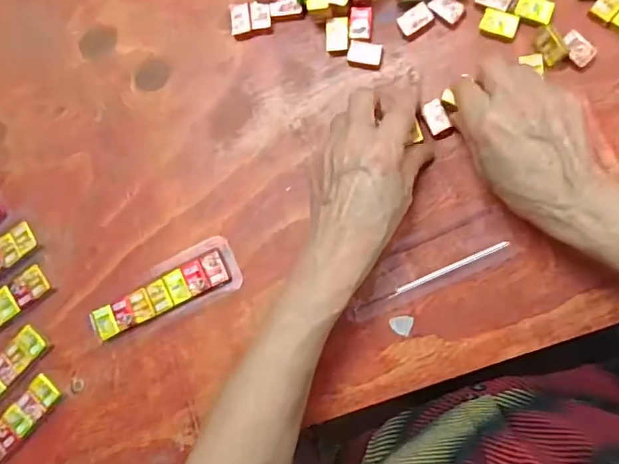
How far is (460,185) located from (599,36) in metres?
0.147

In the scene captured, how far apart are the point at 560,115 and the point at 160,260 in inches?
12.47

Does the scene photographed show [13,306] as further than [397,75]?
Yes

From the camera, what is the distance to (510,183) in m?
0.314

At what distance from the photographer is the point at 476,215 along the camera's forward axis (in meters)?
0.378

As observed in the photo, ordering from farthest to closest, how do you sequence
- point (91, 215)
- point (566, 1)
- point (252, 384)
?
1. point (91, 215)
2. point (566, 1)
3. point (252, 384)

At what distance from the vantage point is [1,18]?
1.562 feet

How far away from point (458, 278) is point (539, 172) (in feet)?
0.352

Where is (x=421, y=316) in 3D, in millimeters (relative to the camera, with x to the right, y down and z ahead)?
(85, 64, 385)

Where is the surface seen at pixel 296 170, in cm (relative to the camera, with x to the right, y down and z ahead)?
(-1.0, -4.9, 41.5)

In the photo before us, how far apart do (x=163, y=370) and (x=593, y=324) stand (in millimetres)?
331

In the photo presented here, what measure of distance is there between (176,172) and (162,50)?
10.5cm

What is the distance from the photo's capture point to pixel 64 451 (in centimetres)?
43.7

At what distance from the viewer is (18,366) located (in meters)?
0.452

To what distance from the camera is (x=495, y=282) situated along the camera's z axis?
0.372 meters

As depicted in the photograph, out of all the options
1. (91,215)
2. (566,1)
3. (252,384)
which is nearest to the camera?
(252,384)

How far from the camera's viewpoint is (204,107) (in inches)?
17.04

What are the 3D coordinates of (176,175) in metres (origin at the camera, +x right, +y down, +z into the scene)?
(-0.109, -0.047, 0.438)

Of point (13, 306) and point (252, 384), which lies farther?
point (13, 306)

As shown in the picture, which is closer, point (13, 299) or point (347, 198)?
point (347, 198)

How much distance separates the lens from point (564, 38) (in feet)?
1.192

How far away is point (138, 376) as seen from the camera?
1.421ft

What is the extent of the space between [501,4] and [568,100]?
0.380 ft
